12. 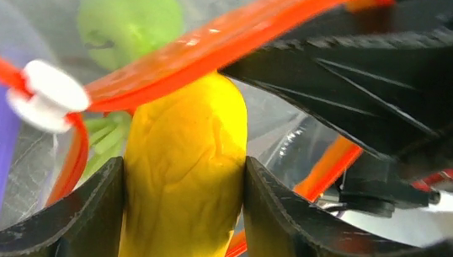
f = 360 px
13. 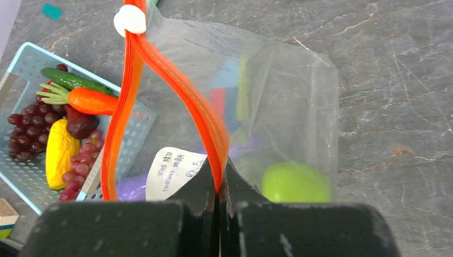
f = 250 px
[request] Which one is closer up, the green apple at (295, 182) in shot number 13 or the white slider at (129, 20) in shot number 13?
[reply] the white slider
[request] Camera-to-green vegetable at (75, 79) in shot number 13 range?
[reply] about 16.3 inches
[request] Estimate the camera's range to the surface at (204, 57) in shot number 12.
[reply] about 4.0 inches
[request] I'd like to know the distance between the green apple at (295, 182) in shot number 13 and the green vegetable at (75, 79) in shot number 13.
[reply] about 15.5 inches
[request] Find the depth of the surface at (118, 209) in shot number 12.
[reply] about 4.7 inches
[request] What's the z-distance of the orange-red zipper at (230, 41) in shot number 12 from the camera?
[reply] about 4.0 inches
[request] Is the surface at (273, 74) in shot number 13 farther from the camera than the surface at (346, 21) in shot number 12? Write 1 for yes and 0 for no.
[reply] 1
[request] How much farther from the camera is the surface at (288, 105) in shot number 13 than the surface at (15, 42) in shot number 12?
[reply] 3.5 inches
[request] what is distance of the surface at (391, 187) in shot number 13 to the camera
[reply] about 11.1 inches
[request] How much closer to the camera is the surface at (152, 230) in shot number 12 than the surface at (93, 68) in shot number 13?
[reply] 14.0 inches
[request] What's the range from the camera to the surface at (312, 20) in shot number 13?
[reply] about 14.0 inches
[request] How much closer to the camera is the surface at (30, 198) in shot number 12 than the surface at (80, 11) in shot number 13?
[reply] 10.5 inches
